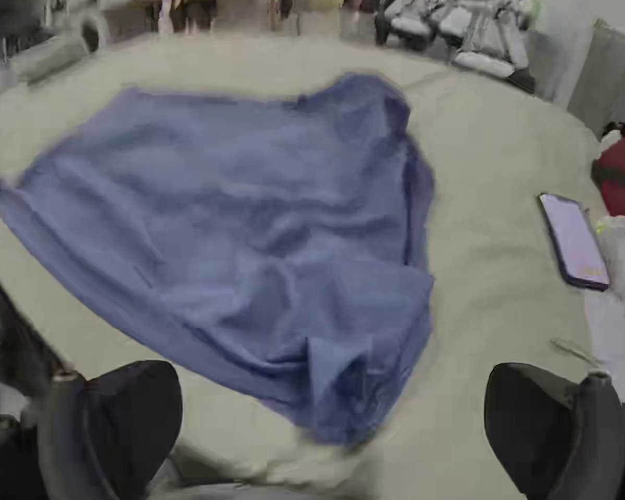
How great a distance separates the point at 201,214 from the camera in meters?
0.292

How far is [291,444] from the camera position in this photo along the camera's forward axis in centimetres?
16.9

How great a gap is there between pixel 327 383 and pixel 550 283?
253 millimetres

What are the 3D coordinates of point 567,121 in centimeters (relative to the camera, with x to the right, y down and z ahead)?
(72.9, -35.9, 58.1)

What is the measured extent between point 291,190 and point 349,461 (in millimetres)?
260

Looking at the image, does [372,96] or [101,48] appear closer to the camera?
[372,96]

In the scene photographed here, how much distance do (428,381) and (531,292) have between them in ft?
0.484

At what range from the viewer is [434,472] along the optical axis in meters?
0.150

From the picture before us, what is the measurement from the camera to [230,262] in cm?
25.5

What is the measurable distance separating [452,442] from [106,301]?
11.65 inches

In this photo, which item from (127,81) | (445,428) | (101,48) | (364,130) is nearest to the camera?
(445,428)

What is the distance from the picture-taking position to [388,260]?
0.256 meters

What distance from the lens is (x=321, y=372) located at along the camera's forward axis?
170 mm

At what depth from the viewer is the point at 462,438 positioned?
0.163 metres

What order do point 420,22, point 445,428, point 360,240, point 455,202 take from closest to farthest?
point 445,428
point 360,240
point 455,202
point 420,22

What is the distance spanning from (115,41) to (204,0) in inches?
36.38

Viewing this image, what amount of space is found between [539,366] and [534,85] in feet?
8.263

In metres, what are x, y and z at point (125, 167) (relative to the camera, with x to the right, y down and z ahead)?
(-0.258, -0.107, 0.346)

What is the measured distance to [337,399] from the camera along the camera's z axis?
0.583 ft

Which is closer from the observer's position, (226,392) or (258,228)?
(226,392)

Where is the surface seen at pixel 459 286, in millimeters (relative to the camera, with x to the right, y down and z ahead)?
(132, 34, 246)

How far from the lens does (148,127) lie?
0.421 metres

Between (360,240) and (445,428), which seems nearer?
(445,428)
